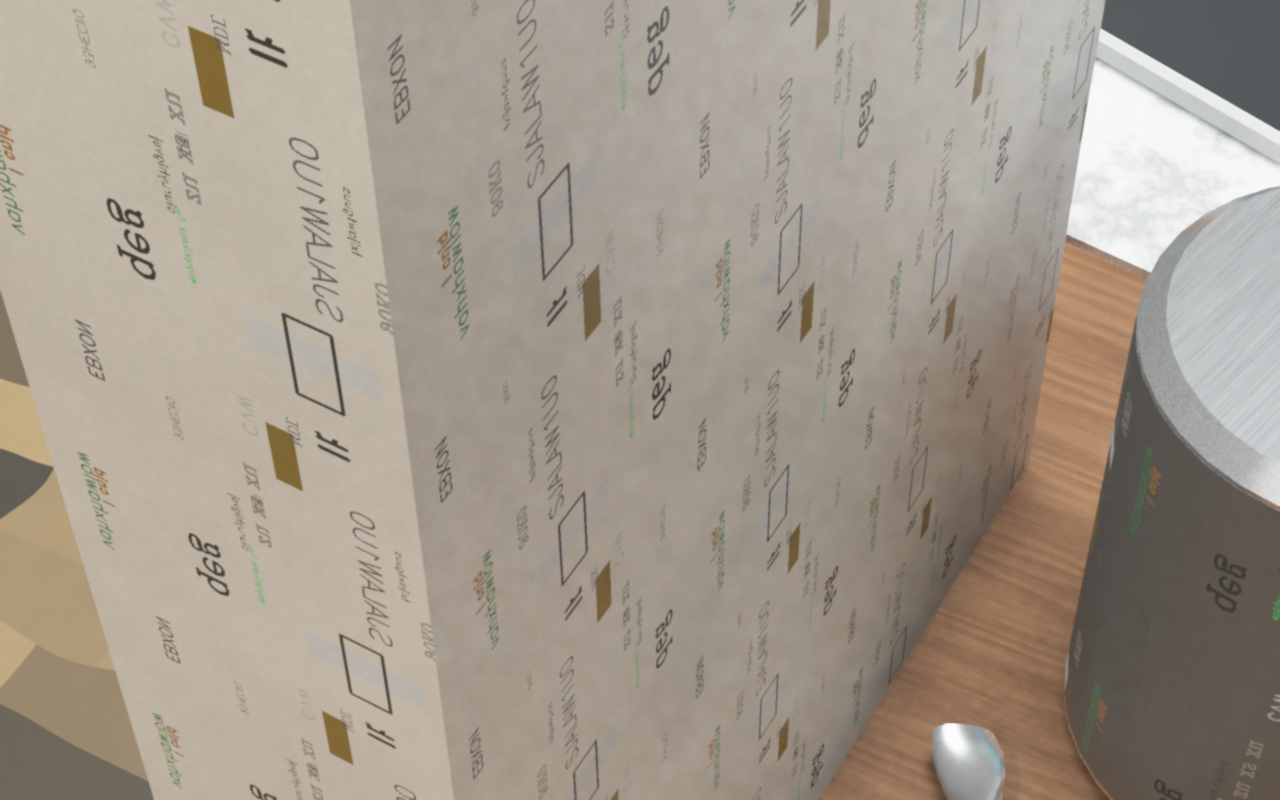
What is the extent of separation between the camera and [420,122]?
0.745 feet

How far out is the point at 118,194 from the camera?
0.812ft

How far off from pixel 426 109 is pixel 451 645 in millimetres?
76

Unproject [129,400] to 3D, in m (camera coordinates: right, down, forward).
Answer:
(-0.055, 0.000, 0.276)

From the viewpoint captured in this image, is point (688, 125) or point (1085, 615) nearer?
point (688, 125)

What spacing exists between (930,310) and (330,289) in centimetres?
18.5

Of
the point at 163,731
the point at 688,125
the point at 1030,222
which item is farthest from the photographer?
the point at 1030,222

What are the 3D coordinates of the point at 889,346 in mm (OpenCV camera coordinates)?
(38, -8, 395)

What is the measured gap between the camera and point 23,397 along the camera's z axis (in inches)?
56.70

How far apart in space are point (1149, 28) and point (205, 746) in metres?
0.341

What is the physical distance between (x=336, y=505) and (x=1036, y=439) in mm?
286

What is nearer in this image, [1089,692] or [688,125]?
[688,125]

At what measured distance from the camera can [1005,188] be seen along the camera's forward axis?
420mm

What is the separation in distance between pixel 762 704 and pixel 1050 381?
0.154 meters

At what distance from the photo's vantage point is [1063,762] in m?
0.480

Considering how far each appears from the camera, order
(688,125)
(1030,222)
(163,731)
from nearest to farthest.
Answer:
(688,125) → (163,731) → (1030,222)

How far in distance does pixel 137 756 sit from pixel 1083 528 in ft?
2.817

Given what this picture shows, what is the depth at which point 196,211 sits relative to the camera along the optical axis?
0.795 feet

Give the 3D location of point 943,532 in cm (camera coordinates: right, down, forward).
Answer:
(5.7, 2.5, 48.0)

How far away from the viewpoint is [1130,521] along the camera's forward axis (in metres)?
0.422

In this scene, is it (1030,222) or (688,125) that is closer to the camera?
(688,125)

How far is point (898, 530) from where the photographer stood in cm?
44.7

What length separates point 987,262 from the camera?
16.87 inches
